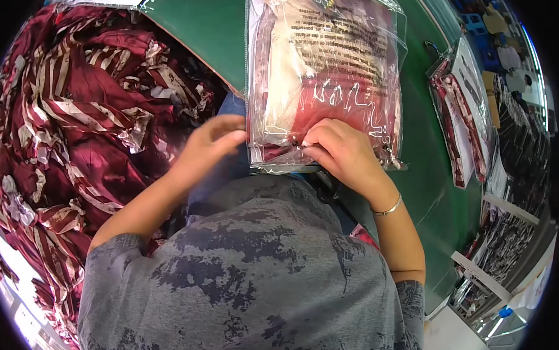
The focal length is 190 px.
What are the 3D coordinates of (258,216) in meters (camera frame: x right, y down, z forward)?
(-0.021, 0.040, 0.183)

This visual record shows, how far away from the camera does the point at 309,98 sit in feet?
0.839

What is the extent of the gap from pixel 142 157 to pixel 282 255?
1.483 ft

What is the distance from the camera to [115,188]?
35.2 centimetres

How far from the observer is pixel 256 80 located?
0.267 metres

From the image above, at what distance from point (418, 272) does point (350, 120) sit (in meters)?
0.305

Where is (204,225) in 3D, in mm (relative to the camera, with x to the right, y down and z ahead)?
(-72, 49, 172)

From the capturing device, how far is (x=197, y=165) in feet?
0.812

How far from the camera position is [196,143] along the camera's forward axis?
0.257 metres

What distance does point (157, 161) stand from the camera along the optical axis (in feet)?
1.480

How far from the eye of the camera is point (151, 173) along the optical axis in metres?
0.449

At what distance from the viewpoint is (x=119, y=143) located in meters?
0.326

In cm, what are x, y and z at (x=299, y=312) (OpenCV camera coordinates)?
(1.8, 11.5, 13.0)

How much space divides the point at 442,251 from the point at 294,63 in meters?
1.041

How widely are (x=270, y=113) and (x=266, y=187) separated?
0.471 feet

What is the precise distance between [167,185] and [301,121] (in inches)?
8.63

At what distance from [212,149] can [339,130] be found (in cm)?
17.7

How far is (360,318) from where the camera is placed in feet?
0.458
